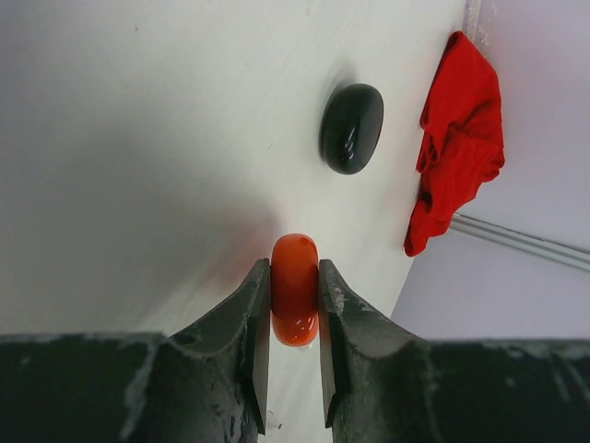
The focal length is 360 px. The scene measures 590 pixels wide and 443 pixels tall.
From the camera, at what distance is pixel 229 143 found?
126 millimetres

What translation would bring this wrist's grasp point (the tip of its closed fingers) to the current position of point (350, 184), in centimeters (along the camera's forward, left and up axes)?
(10.6, -3.8, 4.5)

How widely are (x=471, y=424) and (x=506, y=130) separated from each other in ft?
2.046

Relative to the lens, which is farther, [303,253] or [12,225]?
[303,253]

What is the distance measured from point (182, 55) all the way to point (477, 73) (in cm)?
42.6

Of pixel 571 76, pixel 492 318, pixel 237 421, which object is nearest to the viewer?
pixel 237 421

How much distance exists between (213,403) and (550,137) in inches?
24.42

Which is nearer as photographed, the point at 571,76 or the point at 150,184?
the point at 150,184

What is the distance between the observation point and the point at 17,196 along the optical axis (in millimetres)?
73

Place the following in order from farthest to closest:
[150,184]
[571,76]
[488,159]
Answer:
[488,159] > [571,76] > [150,184]

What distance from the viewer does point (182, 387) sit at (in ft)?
0.115

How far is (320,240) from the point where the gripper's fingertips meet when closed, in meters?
0.090

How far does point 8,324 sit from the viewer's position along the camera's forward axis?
8.0cm

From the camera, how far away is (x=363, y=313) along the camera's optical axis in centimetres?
9.2

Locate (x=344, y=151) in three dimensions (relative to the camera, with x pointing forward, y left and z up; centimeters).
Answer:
(18.5, -2.2, 3.5)

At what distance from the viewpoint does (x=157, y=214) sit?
10.8cm

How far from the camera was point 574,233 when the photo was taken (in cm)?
71.6

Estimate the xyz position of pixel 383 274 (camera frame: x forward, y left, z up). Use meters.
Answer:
(0.507, -0.117, -0.076)

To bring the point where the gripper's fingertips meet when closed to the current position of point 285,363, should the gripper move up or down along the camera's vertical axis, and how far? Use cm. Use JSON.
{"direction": "down", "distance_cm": 8.3}

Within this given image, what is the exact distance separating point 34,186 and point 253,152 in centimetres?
7.8

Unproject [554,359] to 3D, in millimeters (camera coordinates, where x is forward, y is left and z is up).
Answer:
(33, -24, -13)

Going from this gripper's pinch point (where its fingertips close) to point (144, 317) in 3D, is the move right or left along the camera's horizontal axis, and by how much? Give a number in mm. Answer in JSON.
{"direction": "left", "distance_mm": 49}

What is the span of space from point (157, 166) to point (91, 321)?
4.7 cm

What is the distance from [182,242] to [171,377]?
94 millimetres

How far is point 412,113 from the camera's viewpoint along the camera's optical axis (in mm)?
350

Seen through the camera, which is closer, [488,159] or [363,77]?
[363,77]

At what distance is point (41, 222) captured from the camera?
0.079 metres
